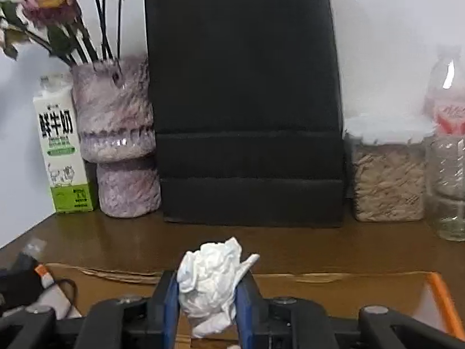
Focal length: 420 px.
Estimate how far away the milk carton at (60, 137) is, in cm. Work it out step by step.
Actual size: about 24.0 cm
Opposite edges: (49, 75), (74, 212)
Apparent size = sqrt((74 - 49)^2 + (212 - 75)^2) = 139 px
Distance from the camera = focal length * actual size / apparent size = 420 * 24.0 / 139 = 72.5 cm
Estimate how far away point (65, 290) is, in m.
0.371
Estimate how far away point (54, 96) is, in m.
0.655
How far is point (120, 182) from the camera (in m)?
0.643
